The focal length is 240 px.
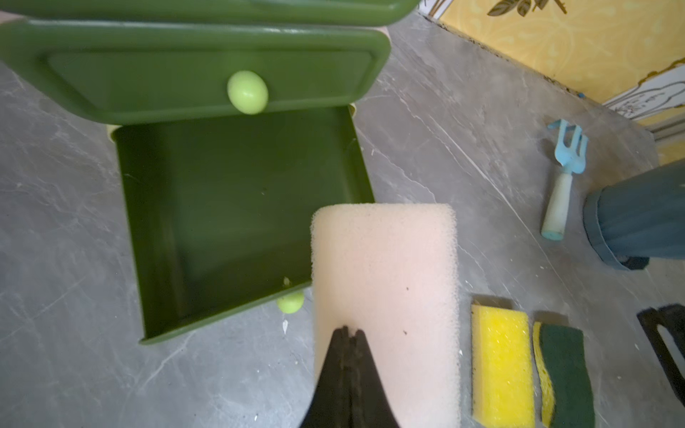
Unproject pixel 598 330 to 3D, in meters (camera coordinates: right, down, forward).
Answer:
(0.382, 0.174, 0.358)

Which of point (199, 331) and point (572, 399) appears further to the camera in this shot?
point (572, 399)

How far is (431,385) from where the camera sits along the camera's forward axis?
0.321ft

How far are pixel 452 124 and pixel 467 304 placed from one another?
23.8 centimetres

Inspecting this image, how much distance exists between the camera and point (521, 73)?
44.2cm

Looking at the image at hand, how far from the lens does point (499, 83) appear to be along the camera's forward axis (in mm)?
414

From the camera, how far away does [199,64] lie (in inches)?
5.00

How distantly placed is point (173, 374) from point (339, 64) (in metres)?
0.263

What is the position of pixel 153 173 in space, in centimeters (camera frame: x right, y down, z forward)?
(-16.7, -2.8, 20.9)

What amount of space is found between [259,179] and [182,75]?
4.86 inches

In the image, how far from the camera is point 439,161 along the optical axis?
0.336 meters

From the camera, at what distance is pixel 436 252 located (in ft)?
0.345

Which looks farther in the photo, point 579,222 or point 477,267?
point 579,222

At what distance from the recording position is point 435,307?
4.01 inches

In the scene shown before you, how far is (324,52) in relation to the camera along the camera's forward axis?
14.2cm

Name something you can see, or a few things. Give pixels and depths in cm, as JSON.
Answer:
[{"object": "open dark green drawer", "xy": [237, 229], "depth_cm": 23.4}, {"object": "pale pink sponge", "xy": [385, 296], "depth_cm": 9.7}]

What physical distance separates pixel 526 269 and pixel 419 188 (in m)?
0.194

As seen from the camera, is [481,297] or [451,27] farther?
[451,27]
